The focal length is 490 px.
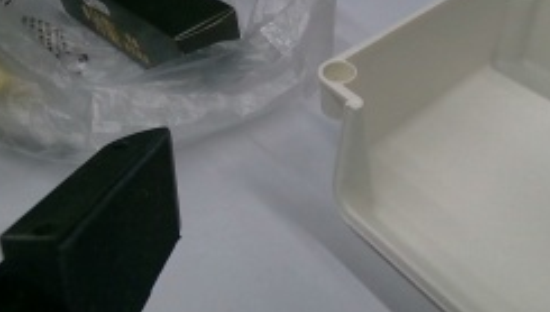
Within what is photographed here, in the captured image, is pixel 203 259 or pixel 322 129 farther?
pixel 322 129

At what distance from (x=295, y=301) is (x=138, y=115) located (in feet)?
0.410

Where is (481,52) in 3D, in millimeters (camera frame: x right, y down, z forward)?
(145, -72, 324)

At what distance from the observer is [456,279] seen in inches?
9.45

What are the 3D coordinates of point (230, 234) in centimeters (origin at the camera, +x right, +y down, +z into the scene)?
(-2.3, 4.2, 27.4)

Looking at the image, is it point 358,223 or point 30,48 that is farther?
point 30,48

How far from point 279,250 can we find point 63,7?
11.88 inches

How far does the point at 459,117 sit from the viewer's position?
1.014 ft

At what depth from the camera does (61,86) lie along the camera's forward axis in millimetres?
275

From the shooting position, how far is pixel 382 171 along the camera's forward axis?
288mm

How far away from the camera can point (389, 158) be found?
0.964ft

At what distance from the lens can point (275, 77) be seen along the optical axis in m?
0.266

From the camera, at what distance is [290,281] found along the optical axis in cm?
25.2

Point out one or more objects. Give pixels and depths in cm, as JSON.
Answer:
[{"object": "box", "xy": [138, 1], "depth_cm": 33.6}]

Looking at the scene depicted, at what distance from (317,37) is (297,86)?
3.0cm

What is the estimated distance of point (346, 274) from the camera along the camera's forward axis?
25.0cm

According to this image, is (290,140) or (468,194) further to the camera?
(290,140)

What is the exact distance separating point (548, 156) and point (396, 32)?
0.417 feet
